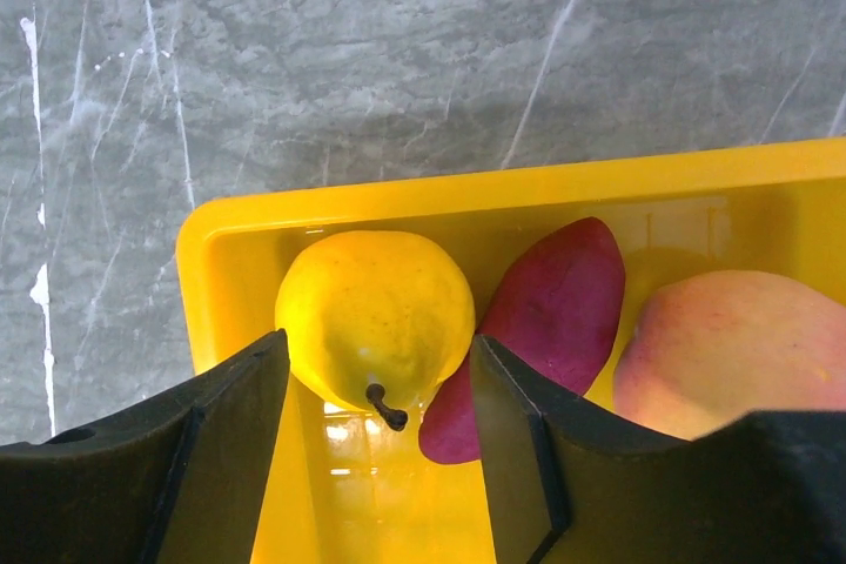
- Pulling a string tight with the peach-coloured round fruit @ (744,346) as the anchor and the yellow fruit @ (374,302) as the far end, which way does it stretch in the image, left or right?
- left
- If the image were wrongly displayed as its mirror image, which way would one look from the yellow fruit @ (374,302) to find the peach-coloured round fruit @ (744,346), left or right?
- left
